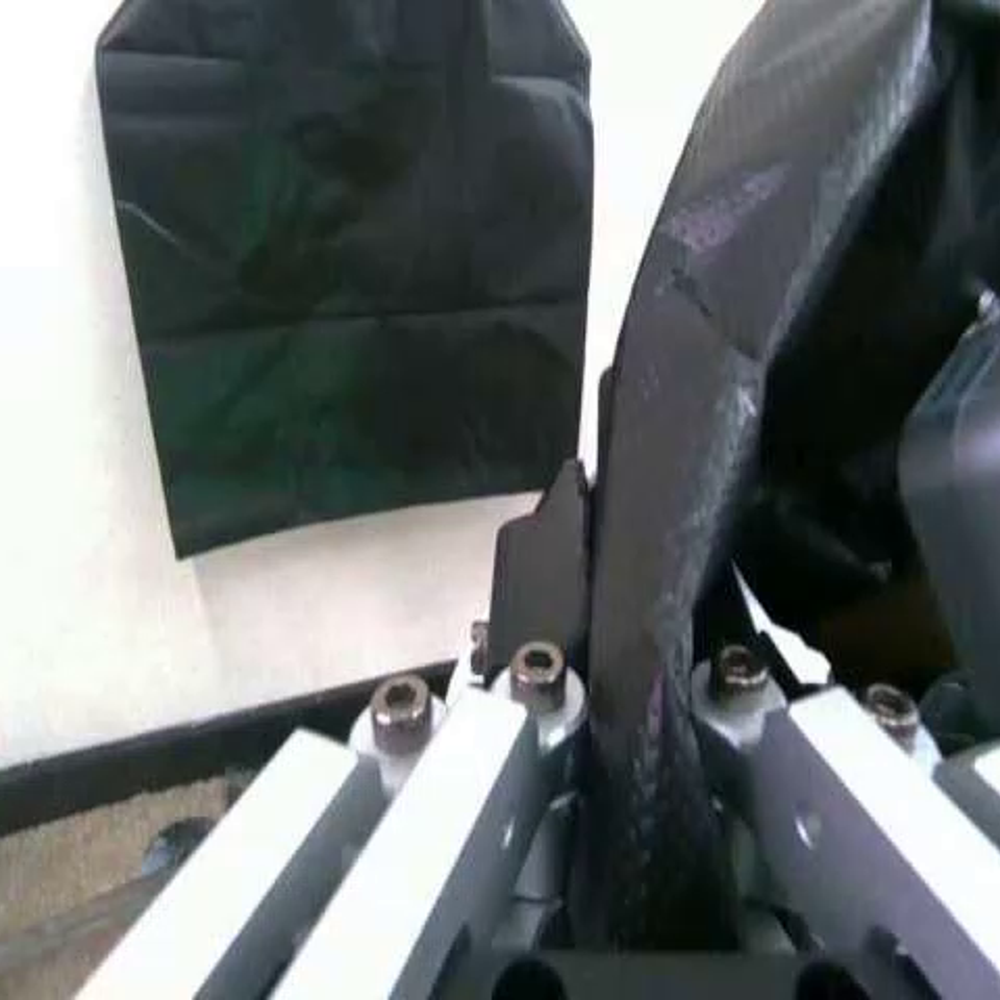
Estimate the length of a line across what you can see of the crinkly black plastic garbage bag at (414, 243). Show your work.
Actual size ≈ 30.7 cm
Edges: (128, 281), (590, 221)
Apparent size = √((590 − 128)² + (281 − 221)²) = 466 px
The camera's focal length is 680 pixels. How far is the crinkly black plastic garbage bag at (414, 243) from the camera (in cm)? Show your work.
Depth = focal length × actual size / apparent size = 680 × 30.7 / 466 = 44.8 cm
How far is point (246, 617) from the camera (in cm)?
55.7
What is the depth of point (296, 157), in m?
0.412
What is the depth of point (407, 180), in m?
0.441
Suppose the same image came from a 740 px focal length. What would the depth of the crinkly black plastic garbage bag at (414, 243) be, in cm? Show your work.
Depth = focal length × actual size / apparent size = 740 × 30.7 / 466 = 48.8 cm
